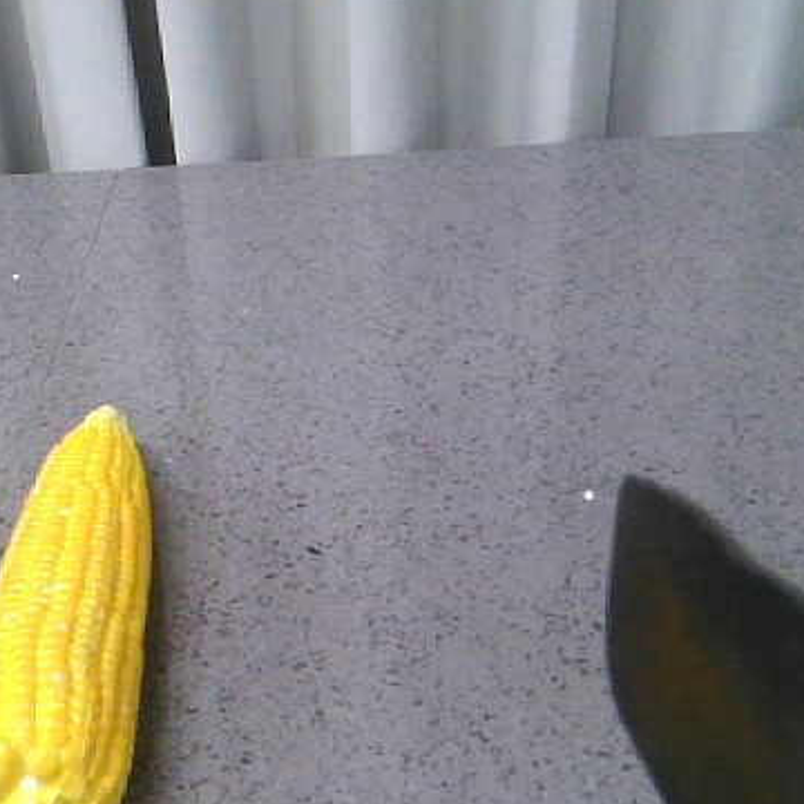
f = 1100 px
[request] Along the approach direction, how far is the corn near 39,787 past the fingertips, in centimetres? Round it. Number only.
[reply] 12
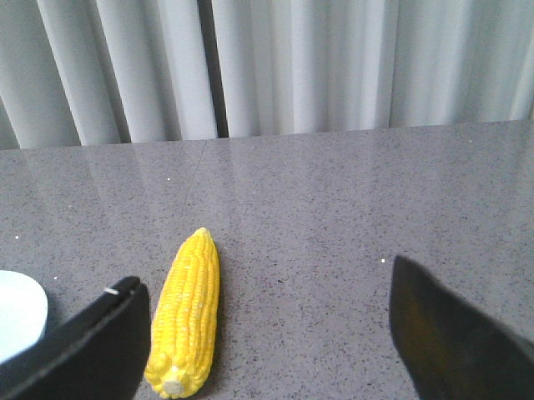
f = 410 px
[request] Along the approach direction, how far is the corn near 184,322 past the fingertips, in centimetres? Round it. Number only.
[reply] 15
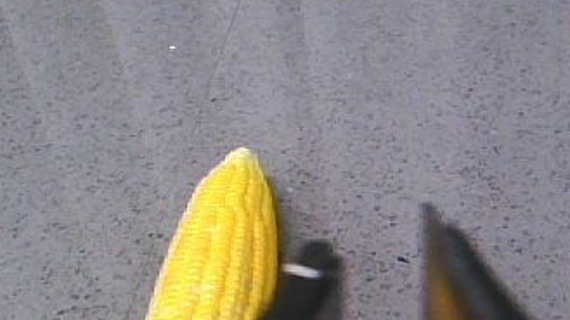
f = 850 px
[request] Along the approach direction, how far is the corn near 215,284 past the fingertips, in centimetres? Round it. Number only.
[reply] 18
